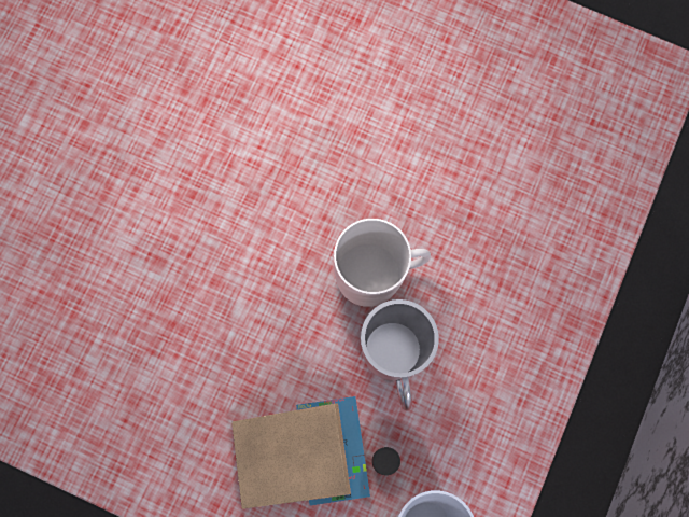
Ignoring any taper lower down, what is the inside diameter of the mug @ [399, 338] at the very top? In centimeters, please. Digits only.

8

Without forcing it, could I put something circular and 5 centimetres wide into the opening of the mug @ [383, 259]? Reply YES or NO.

YES

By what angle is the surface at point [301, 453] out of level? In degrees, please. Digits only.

26

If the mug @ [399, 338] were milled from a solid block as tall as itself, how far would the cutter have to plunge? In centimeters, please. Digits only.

11

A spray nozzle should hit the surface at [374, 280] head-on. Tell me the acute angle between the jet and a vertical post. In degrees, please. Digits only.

0

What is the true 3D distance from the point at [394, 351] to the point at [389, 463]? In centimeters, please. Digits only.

14

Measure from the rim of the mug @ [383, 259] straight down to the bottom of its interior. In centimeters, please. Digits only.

11

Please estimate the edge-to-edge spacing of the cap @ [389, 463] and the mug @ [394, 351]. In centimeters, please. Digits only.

5

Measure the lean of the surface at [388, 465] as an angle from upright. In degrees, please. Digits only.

90

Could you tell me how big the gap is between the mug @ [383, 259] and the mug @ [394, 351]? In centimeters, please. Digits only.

1

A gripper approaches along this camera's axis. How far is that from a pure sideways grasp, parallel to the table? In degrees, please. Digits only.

77

